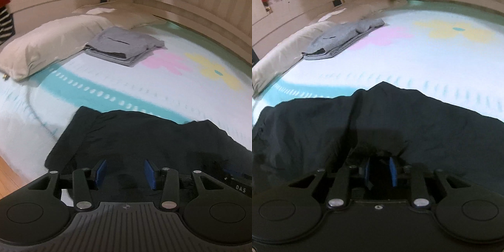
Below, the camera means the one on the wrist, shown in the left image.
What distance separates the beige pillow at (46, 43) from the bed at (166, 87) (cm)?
37 centimeters.
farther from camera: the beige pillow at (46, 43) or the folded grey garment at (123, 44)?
The folded grey garment.
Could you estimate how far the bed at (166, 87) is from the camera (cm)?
39 centimeters.
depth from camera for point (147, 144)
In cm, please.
24 centimeters.
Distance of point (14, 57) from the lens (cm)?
26 centimeters.
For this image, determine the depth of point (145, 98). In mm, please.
347 millimeters.
